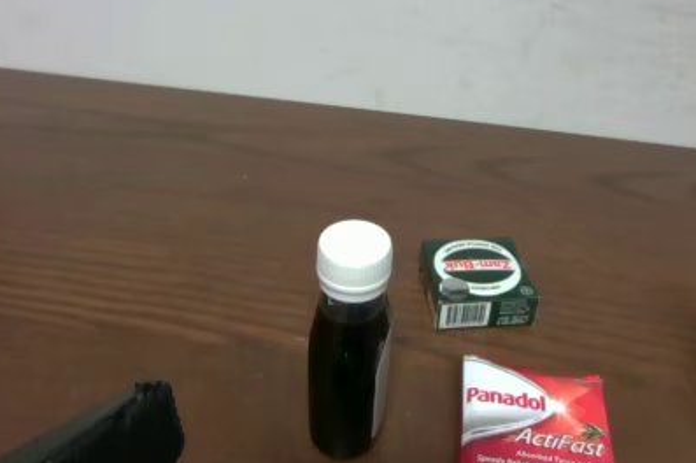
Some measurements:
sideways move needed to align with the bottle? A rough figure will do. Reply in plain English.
33 mm to the left, more or less.

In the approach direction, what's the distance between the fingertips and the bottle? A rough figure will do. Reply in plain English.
112 mm along the approach axis.

